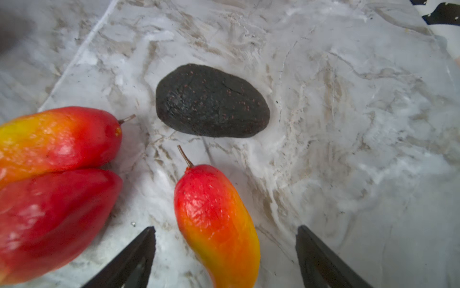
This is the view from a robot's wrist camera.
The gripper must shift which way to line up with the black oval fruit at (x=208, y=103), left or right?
left
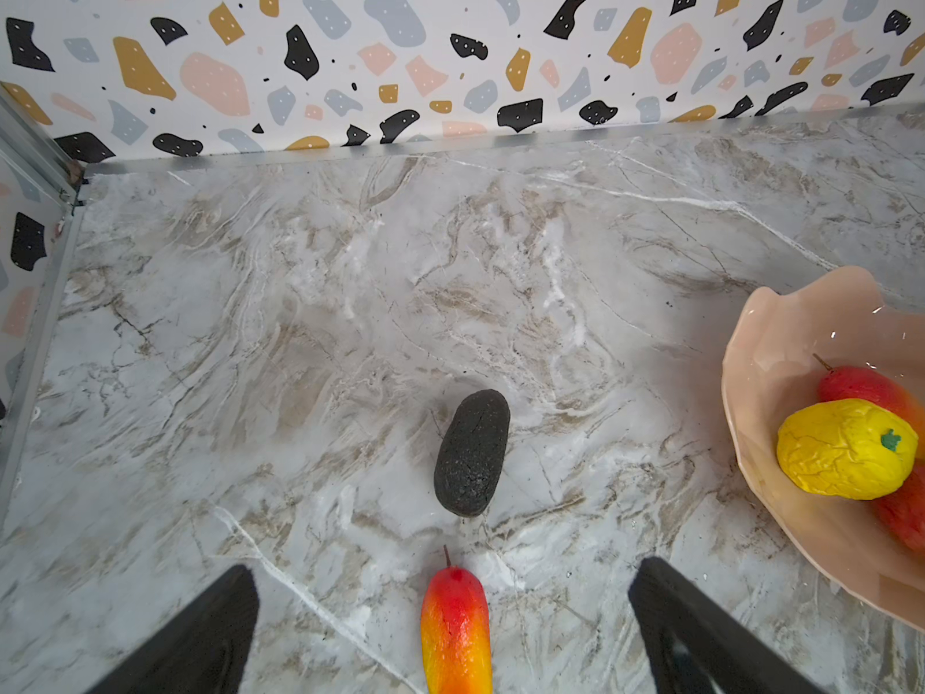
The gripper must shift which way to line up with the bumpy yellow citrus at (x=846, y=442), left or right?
right
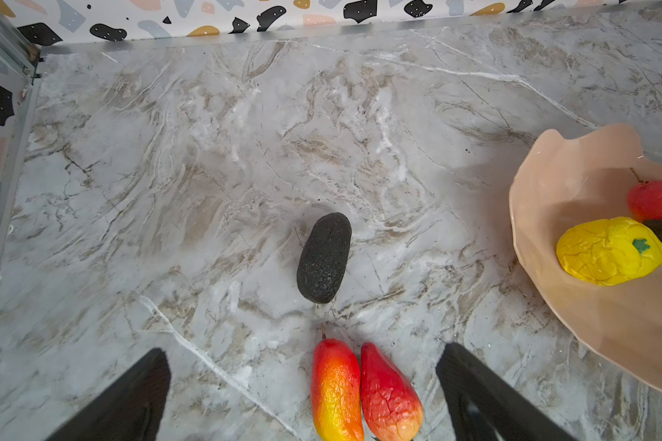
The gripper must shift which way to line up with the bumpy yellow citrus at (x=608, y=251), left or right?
right
